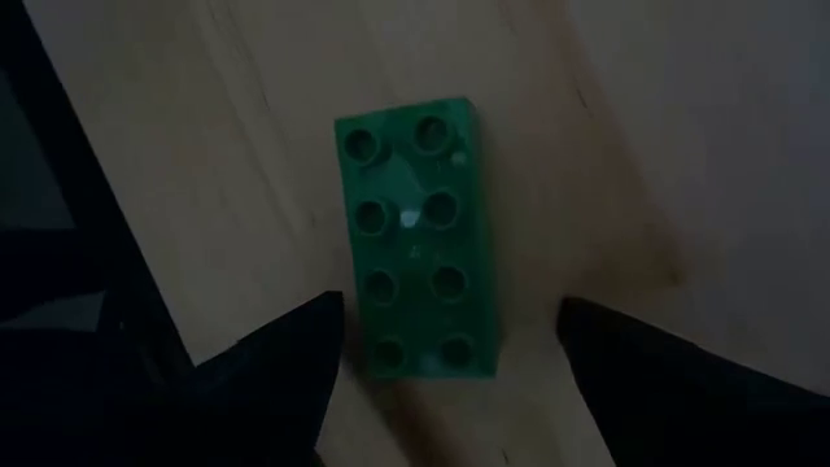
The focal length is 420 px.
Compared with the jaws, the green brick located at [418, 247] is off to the left.
